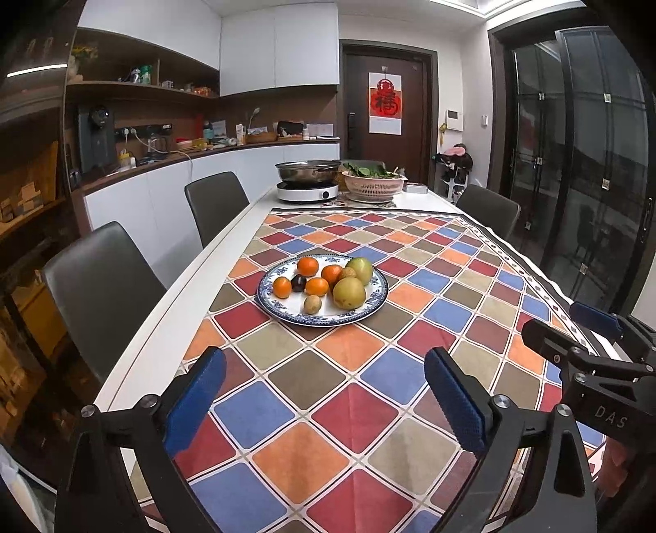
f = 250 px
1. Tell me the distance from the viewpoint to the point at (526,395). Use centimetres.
About 22 cm
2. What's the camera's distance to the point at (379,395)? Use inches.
About 10 in
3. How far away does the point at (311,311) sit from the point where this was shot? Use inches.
About 14 in
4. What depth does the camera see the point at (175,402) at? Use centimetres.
About 7 cm
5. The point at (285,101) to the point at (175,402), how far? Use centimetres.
About 246 cm
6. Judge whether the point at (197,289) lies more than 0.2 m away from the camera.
Yes
